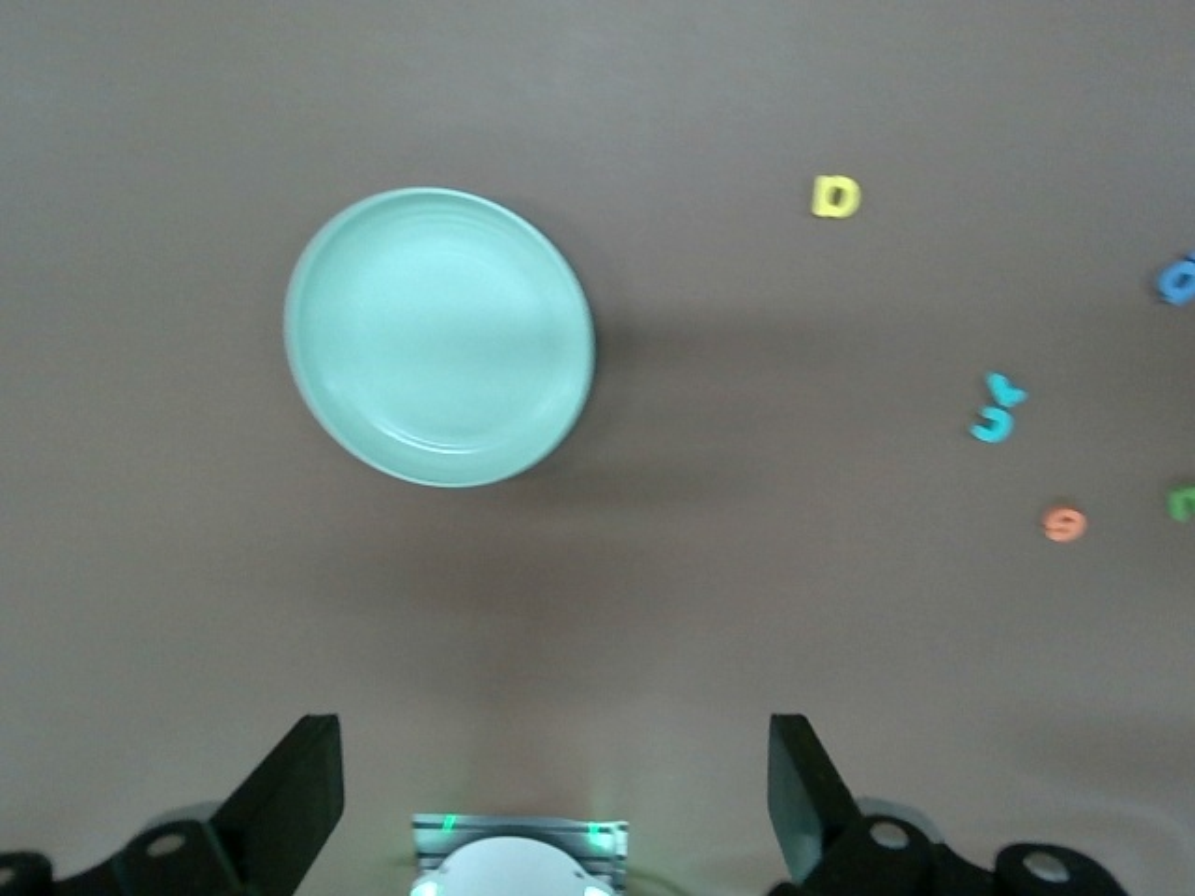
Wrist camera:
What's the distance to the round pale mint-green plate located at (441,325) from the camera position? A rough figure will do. Approximately 483 millimetres.
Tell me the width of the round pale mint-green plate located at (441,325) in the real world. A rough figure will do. Approximately 198 millimetres.
